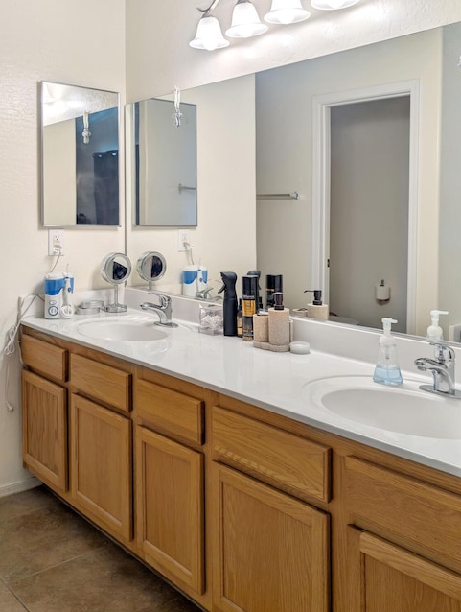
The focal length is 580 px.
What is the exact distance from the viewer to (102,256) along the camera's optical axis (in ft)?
9.69

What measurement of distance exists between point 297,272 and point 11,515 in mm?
1661

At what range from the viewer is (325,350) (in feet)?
6.78

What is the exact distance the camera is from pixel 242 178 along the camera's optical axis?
237 centimetres

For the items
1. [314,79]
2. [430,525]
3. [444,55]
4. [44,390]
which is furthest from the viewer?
[44,390]

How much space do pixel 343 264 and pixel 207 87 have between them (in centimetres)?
107

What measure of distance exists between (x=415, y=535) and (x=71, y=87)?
246 centimetres

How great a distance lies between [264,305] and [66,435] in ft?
3.19

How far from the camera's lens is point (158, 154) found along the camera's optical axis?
2.80 meters

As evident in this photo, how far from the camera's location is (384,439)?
1.24m

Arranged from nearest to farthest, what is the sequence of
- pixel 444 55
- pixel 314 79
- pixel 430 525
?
pixel 430 525 → pixel 444 55 → pixel 314 79

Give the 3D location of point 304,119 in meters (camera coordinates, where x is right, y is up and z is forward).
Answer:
(0.27, 0.68, 2.10)

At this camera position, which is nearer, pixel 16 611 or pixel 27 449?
pixel 16 611

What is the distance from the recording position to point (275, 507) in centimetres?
150

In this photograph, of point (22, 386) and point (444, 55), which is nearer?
point (444, 55)

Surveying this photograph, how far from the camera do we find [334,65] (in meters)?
1.96

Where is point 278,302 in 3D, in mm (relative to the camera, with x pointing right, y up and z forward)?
(174, 14, 2127)

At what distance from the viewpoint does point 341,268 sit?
203 cm

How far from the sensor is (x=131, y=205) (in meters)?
2.97

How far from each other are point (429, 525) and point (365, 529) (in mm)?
175

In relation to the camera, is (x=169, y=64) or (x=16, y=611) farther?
(x=169, y=64)

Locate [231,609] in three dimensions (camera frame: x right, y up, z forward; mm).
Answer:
(2, -843, 1672)

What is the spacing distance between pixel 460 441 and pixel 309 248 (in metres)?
1.03
